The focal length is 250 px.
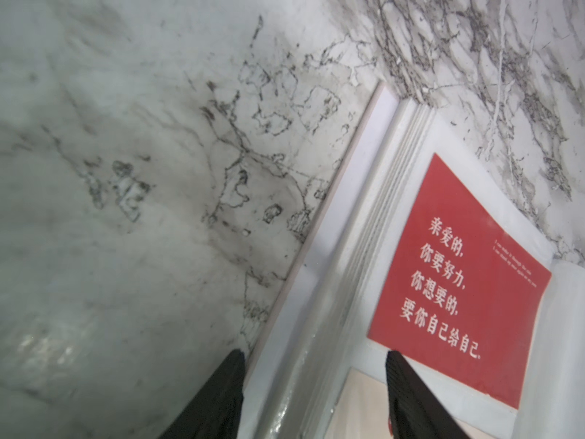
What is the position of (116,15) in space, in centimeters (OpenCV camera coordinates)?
(-5.5, -6.0, 8.3)

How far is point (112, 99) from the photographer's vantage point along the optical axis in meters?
0.082

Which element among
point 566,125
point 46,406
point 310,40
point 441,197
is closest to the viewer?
point 46,406

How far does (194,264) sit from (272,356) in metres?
0.047

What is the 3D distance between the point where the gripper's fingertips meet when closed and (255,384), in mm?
24

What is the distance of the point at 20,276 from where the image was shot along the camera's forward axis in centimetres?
7.4

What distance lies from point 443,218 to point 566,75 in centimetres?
21.8

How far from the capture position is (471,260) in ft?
0.459

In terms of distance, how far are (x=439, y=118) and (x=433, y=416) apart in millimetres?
135

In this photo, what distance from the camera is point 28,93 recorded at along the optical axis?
0.075 m

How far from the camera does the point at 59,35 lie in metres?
0.078

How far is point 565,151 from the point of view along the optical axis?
8.06 inches

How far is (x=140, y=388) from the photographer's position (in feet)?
0.270

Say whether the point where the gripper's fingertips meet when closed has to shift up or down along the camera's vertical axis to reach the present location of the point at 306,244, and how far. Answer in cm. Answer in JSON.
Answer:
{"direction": "up", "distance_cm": 4.2}

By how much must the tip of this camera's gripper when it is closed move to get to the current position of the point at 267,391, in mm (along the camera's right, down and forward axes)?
(-18, 13, 4)

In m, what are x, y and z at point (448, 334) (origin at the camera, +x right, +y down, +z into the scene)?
(0.089, 0.061, 0.131)

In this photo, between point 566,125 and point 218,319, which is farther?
point 566,125

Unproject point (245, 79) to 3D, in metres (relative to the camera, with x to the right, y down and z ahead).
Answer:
(-0.018, -0.051, 0.098)

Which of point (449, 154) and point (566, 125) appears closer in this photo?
point (449, 154)

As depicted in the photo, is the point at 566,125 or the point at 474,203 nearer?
the point at 474,203

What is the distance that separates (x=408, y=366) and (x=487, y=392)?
12.0 centimetres

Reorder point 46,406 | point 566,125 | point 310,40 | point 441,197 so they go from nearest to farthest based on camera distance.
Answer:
1. point 46,406
2. point 310,40
3. point 441,197
4. point 566,125

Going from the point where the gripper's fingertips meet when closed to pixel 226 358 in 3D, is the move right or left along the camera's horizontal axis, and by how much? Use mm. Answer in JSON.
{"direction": "left", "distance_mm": 31}

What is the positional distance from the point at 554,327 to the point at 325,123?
22.8cm

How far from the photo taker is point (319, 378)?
0.334ft

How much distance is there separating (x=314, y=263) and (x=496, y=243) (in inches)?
5.22

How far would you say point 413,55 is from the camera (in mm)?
133
